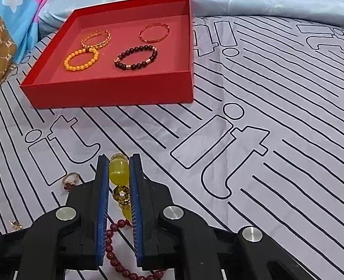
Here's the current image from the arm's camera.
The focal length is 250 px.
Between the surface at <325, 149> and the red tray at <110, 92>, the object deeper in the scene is the red tray at <110, 92>.
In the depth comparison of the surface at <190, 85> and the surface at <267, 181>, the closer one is the surface at <267, 181>.
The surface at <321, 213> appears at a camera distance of 0.211 m.
